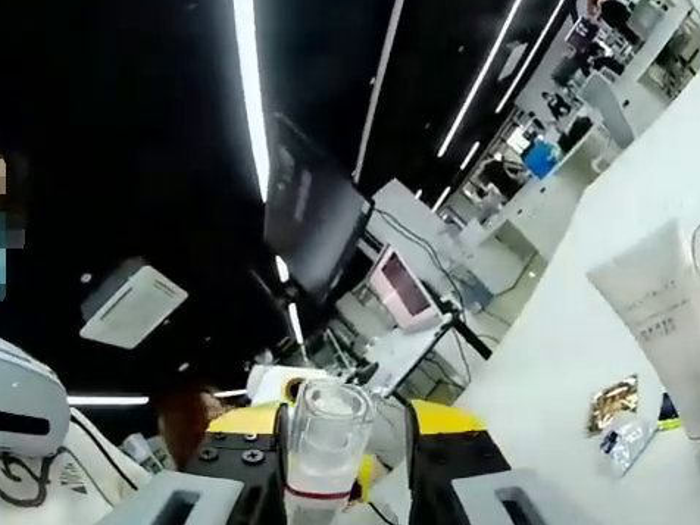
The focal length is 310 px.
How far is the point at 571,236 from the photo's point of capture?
748 mm

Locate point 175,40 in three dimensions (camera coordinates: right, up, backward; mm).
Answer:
(-1052, 1359, -1315)

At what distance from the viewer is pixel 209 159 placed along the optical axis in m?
2.25

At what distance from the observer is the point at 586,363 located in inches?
12.28

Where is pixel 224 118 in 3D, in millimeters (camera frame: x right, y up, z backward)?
(-958, 1109, -2073)

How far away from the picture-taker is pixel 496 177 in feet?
13.76

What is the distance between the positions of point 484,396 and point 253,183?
2.78m

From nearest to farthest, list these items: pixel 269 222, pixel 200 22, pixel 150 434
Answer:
pixel 269 222 → pixel 200 22 → pixel 150 434

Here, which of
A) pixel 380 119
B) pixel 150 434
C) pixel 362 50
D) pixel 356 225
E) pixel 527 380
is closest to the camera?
pixel 527 380

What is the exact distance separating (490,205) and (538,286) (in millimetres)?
3928

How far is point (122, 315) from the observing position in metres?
2.23

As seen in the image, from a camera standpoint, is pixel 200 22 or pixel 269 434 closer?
pixel 269 434

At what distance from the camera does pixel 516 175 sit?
394.2 cm

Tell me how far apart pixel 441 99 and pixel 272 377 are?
16.491 ft

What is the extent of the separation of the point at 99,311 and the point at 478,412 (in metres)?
2.83

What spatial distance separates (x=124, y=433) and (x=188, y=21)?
5599 mm

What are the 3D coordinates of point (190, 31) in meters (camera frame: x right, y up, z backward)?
(-0.972, 1.426, -1.335)

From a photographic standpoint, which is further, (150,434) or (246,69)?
(150,434)

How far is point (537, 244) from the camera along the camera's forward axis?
104.79 inches

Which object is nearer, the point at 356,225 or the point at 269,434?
the point at 269,434

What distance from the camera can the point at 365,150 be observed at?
4036mm

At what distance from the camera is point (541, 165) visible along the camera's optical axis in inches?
88.89

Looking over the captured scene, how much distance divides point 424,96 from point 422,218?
1.91 meters
